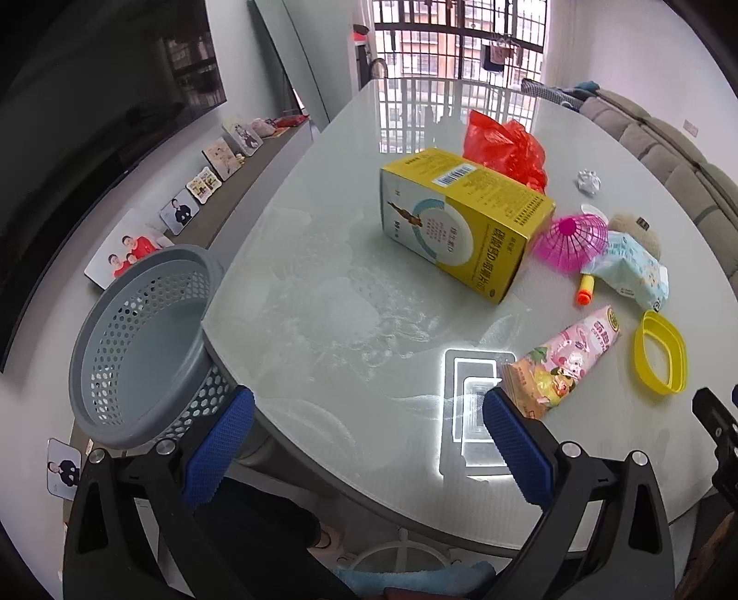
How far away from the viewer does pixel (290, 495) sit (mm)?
Estimated at 709 mm.
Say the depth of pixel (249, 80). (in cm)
Looks like 119.4 cm.
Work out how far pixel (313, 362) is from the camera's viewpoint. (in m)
Around 0.175 m.
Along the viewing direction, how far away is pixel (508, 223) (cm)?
14.2 cm, roughly.
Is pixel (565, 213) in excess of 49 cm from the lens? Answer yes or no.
no
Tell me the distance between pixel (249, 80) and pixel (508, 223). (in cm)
Roughly 190.3 cm.
